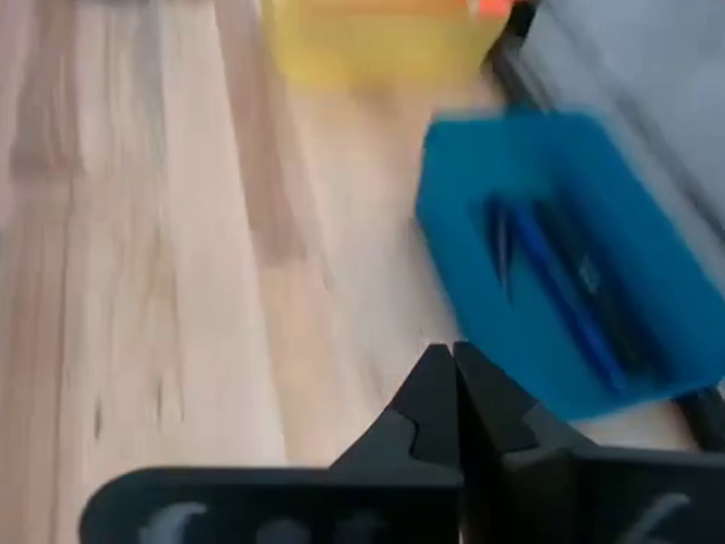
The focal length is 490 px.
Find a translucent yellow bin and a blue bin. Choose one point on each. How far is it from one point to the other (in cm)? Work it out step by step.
Translucent yellow bin: at (345, 43), depth ~ 35.5 cm
Blue bin: at (529, 153), depth ~ 34.2 cm
Gap across the image ~ 15.5 cm
Depth gap = 35.5 - 34.2 = 1.3 cm
Total distance = sqrt(gap across the image**2 + depth gap**2) = sqrt(15.5**2 + 1.3**2) = 15.6 cm
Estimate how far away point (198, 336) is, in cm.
25.6
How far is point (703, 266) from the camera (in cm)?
26.3
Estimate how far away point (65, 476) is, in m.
0.211
